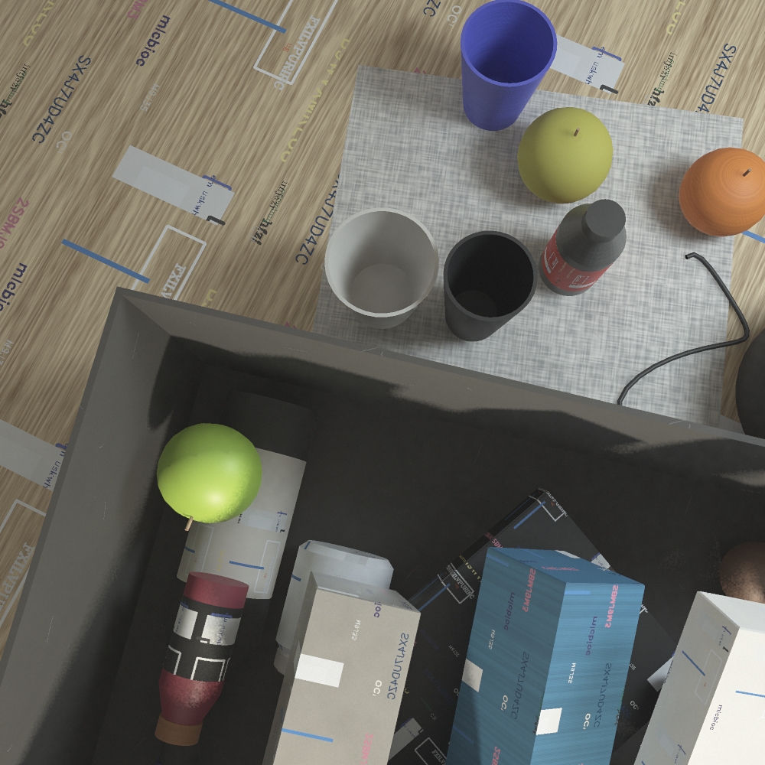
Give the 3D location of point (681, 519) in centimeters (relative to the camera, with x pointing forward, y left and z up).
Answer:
(64.4, -25.4, -11.6)

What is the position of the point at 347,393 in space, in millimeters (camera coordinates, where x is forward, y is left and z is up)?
(636, 29, -9)

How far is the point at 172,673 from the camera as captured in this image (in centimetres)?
51.2

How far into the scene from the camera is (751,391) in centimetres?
63.4

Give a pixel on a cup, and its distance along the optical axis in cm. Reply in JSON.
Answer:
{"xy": [503, 56], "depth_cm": 68.4}

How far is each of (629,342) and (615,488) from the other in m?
0.130

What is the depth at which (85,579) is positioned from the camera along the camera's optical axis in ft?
1.653

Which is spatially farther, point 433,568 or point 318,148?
point 318,148

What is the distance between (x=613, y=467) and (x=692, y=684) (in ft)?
0.857

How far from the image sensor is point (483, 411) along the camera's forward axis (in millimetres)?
559

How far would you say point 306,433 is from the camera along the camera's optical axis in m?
0.603

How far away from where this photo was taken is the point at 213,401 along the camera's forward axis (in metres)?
0.662

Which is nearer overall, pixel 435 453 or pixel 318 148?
pixel 435 453

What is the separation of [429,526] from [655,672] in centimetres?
20.5

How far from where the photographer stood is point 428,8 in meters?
0.728

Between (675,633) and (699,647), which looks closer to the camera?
(699,647)

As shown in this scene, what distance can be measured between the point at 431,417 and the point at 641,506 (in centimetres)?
19.4

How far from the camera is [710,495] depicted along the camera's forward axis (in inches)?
25.49
